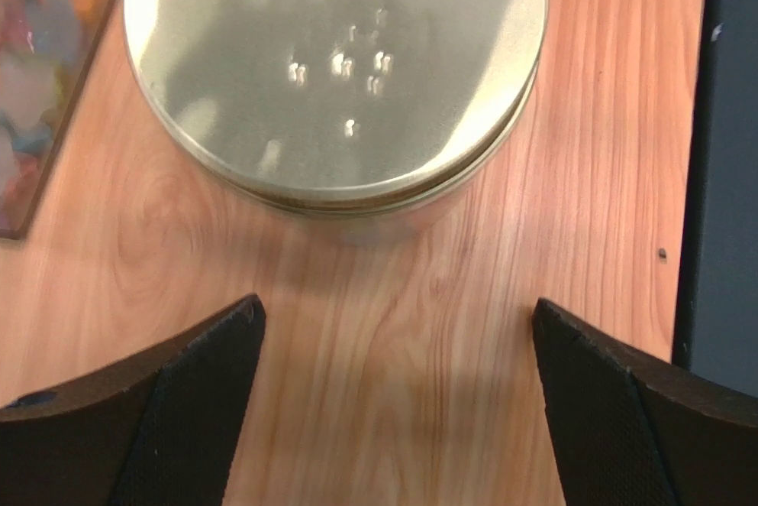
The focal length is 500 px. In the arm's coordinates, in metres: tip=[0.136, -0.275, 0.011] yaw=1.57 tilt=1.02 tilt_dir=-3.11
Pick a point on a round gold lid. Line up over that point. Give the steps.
Round gold lid: pixel (332, 80)
Going straight down, the gripper lands at: (396, 314)
Error right in the image ≈ -0.009 m
Error up in the image ≈ 0.041 m
Image right, in the arm's axes = (cos(yaw), sin(yaw)) = (cos(1.57), sin(1.57)) = (0.001, 1.000)
Image up, in the arm's axes = (-sin(yaw), cos(yaw)) = (-1.000, 0.001)
Move = error right × image right + error up × image up = -0.009 × (0.001, 1.000) + 0.041 × (-1.000, 0.001) = (-0.041, -0.009) m
Target = tip + move = (0.136, -0.275) + (-0.041, -0.009) = (0.095, -0.284) m
Distance to move = √((-0.041)² + (-0.009)²) = 0.042 m
Lined up to begin with (within 0.02 m)? 0.042 ≥ 0.02, so no
